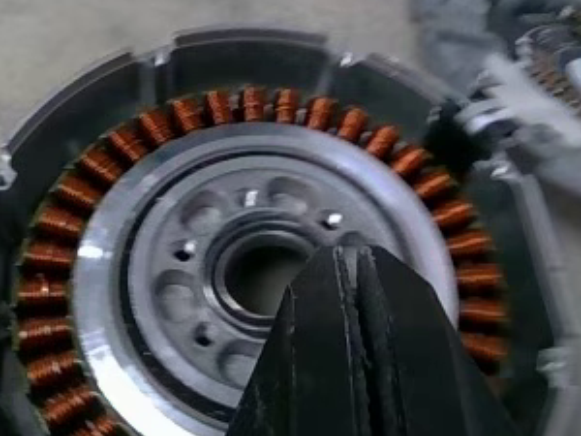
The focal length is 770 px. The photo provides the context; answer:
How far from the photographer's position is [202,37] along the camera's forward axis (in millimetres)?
137

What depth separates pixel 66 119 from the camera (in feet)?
0.415

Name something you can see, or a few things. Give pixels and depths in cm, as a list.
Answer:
- motor housing (95, 280): 11.5 cm

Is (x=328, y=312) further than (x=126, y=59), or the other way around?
(x=126, y=59)

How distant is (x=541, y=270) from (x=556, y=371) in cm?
1.6

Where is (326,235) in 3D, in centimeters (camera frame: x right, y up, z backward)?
(0.6, -0.3, -12.6)

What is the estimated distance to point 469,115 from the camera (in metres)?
0.139

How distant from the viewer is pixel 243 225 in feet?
0.409

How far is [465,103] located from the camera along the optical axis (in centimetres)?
14.0

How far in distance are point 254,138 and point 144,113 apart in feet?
0.065

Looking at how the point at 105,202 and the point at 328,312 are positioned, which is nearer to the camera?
the point at 328,312

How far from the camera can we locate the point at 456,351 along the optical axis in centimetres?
7.6

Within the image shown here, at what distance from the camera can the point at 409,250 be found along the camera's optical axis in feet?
0.406

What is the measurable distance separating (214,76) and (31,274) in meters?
0.048

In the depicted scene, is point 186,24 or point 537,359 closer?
point 537,359

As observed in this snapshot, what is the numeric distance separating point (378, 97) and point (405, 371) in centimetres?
7.7

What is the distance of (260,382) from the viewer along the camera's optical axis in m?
0.076

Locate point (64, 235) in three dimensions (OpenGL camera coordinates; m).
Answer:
(-0.035, -0.003, -0.119)
